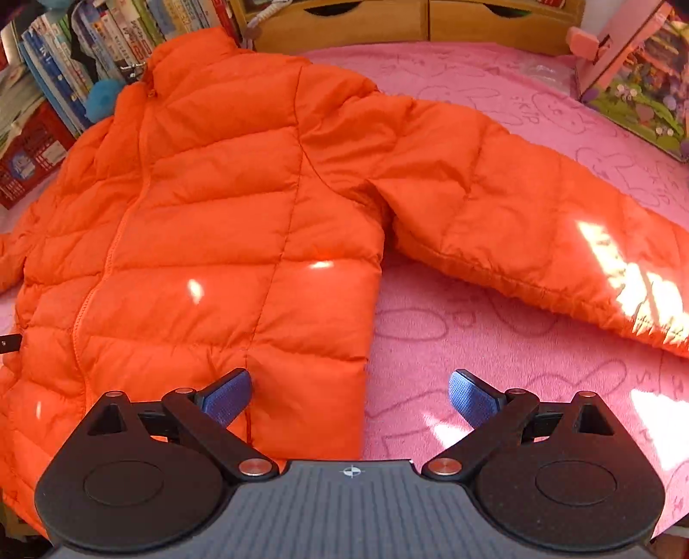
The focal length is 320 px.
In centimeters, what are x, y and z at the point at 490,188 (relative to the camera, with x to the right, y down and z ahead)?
(8.8, -6.9, 18.5)

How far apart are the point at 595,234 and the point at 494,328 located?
94 millimetres

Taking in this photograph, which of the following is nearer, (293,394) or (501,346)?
(293,394)

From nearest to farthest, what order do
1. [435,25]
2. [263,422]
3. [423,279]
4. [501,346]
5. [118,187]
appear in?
[263,422]
[501,346]
[423,279]
[118,187]
[435,25]

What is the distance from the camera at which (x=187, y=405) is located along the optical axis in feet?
0.262

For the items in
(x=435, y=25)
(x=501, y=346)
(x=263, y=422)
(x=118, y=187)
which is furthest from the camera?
(x=435, y=25)

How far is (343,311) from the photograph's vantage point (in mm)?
165

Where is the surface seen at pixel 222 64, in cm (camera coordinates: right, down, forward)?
(-12.0, -21.4, 22.3)

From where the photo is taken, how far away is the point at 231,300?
177 mm

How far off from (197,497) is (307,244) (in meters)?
0.156

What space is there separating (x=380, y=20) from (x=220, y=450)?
1.580 feet

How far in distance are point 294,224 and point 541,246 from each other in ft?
0.491

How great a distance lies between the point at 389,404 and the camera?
0.171 m

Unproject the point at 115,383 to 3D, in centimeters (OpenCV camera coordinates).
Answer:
(-15.6, 5.8, 16.4)

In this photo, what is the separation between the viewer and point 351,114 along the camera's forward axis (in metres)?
0.205

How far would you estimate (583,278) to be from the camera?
153 millimetres

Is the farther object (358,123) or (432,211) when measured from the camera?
(358,123)

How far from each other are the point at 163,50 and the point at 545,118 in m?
0.417

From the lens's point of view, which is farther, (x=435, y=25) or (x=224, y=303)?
(x=435, y=25)

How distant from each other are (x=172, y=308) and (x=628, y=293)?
291 millimetres

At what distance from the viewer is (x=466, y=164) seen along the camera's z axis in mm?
189

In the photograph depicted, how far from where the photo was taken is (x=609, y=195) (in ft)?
0.588

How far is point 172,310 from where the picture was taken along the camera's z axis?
0.586 ft
